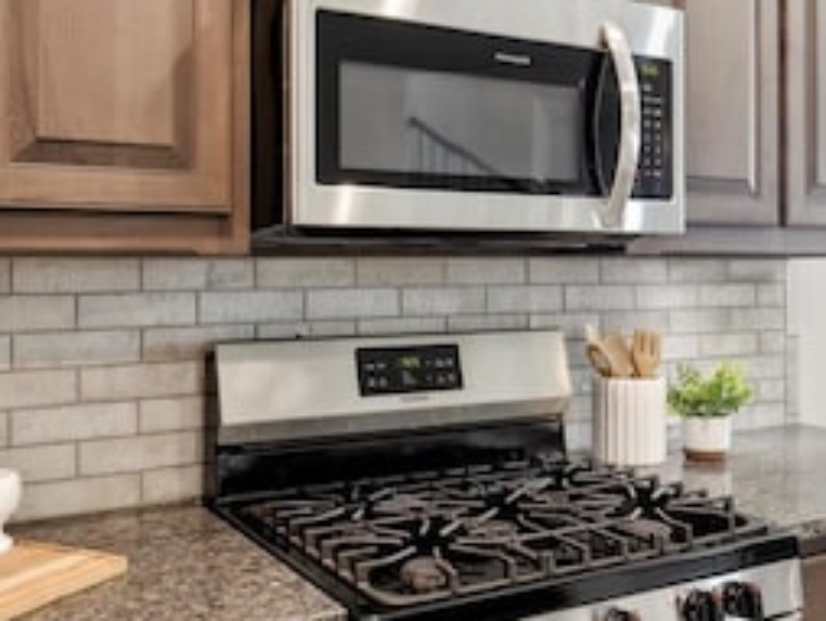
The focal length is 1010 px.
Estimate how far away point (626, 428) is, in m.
2.125
